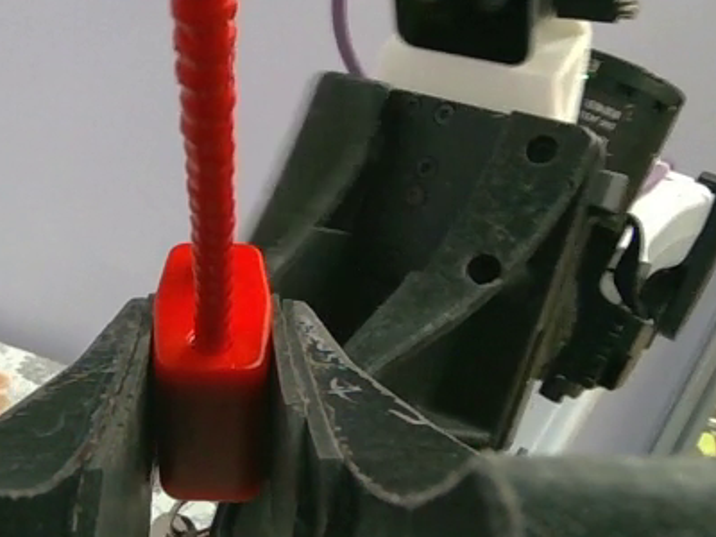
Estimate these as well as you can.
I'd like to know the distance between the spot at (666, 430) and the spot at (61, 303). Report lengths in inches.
I get 25.3 in.
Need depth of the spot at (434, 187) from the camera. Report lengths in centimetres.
The spot at (434, 187) sits about 20.8 cm away.
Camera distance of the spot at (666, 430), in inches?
Estimated at 32.9 in.
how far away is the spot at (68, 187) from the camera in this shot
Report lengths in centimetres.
It's roughly 77.5 cm from the lens.
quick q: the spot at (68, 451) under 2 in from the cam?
No
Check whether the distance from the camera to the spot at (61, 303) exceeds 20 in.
Yes
